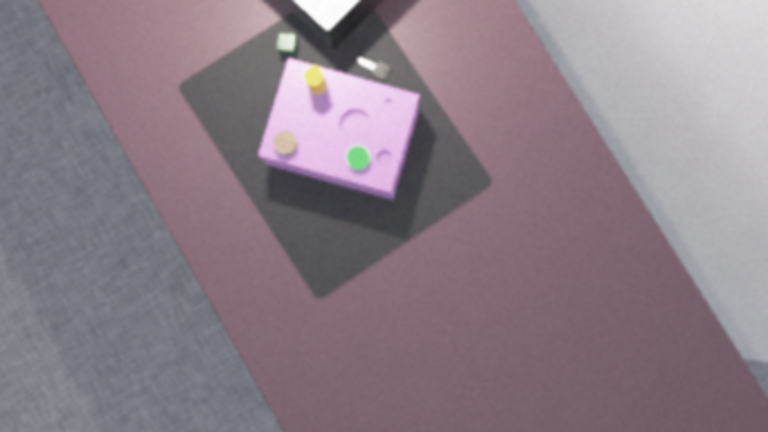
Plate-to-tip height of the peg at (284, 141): 1.0 cm
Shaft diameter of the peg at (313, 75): 2.6 cm
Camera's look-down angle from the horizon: 82°
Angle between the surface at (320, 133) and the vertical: 90°
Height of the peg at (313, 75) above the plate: 4.0 cm
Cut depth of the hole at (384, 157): 0.6 cm
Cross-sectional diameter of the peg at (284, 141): 3.2 cm
